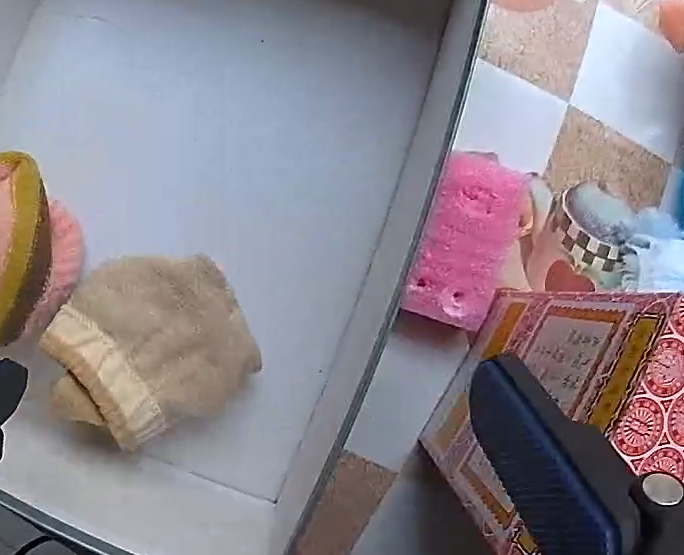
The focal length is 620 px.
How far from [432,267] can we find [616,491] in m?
0.179

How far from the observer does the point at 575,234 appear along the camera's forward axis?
28.0cm

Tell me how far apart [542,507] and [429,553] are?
20.4cm

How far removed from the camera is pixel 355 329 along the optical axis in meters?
0.251

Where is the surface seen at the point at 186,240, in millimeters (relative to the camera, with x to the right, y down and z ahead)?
(-69, -16, 268)

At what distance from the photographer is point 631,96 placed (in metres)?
0.282

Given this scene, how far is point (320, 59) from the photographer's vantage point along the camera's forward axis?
0.271 m

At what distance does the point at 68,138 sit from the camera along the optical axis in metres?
0.266

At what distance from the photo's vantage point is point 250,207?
0.270 m

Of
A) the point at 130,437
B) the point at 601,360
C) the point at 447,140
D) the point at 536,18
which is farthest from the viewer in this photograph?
the point at 536,18

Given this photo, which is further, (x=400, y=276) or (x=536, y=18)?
(x=536, y=18)

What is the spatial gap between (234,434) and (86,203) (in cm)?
12.6

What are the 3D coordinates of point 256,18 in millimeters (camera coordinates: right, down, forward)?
(-38, -121, 270)

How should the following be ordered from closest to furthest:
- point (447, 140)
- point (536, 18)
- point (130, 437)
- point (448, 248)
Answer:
1. point (447, 140)
2. point (130, 437)
3. point (448, 248)
4. point (536, 18)

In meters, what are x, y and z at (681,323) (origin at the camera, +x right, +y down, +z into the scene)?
(0.080, 0.013, 0.129)

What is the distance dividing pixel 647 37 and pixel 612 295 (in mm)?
191

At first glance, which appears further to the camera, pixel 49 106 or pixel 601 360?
pixel 49 106

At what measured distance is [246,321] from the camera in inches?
10.64

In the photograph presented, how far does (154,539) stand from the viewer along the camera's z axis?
19.2cm

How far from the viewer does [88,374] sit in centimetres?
21.8

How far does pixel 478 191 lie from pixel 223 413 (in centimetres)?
14.7

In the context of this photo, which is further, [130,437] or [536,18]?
[536,18]

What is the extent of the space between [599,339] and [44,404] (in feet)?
0.775
